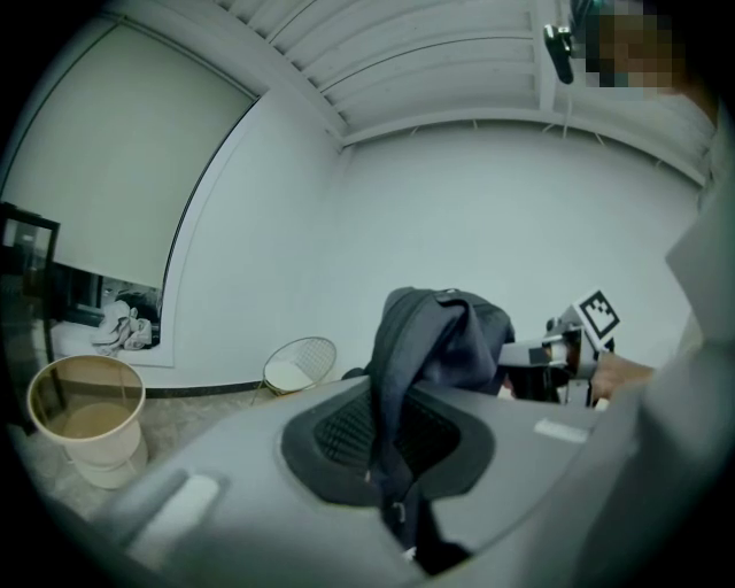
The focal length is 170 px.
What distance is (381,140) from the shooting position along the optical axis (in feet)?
5.29

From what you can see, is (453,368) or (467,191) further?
(467,191)

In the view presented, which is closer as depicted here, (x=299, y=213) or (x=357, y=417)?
(x=357, y=417)

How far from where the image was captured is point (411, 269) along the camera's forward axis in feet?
3.85

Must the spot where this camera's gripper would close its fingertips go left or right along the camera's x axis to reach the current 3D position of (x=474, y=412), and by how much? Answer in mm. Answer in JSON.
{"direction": "right", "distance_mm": 35}

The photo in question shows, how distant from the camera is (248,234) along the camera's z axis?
50.47 inches

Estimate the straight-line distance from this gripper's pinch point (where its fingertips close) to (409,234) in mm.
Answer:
1247

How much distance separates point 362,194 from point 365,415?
1745 mm

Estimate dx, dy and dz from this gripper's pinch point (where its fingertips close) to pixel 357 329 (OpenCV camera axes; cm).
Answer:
(-12.3, 22.5, 115.1)

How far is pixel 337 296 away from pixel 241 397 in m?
1.52

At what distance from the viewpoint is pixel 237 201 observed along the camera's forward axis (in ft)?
3.74

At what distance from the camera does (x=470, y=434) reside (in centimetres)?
4.7

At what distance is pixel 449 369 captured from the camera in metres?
0.11

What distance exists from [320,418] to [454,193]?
1495mm

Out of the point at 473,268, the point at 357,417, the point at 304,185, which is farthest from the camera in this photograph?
the point at 304,185

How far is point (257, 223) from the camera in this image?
132.4 centimetres

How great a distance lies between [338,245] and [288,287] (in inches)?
27.16

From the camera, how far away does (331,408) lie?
69mm

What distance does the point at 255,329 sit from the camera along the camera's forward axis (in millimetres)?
1460

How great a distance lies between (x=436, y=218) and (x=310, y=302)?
4.096ft

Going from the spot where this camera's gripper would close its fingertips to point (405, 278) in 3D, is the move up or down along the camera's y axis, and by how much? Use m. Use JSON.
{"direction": "up", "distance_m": 0.143}

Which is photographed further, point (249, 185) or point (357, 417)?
point (249, 185)

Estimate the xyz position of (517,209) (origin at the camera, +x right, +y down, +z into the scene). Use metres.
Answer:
(0.998, -0.569, 0.932)

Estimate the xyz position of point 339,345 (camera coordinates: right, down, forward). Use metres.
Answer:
(-0.263, 0.416, 1.296)

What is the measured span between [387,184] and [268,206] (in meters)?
1.11

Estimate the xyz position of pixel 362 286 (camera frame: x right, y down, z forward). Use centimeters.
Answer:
(-8.3, -3.8, 131.4)

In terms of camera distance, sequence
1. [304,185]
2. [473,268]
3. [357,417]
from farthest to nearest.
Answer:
1. [304,185]
2. [473,268]
3. [357,417]
